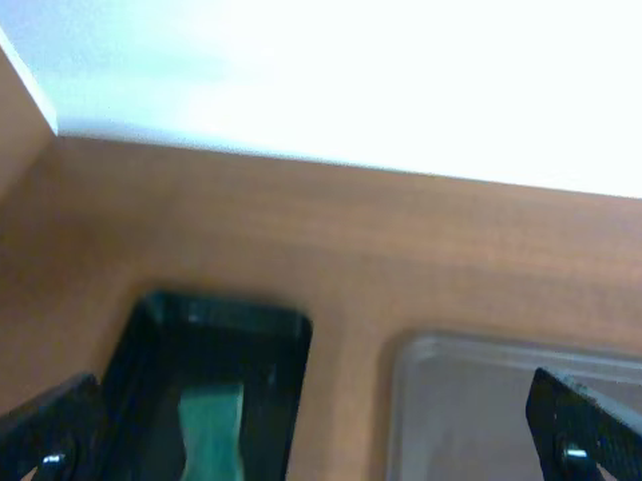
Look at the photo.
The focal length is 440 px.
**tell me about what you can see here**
a brown wood-look surface has two shallow trays on it, a black one with something green inside and a grey one beside it. there's a bright white area behind, and dark gripper fingers poke in at the bottom corners. the picture is pretty blurry.

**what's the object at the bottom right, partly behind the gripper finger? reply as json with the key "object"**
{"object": "grey tray"}

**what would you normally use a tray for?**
a tray is normally used for holding or carrying things together.

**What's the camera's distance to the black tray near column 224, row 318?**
466 mm

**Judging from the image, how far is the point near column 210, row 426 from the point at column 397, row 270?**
260 mm

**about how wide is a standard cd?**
about 12 cm across

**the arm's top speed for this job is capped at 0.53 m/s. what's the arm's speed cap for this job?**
the arm's speed is capped at 0.53 m/s.

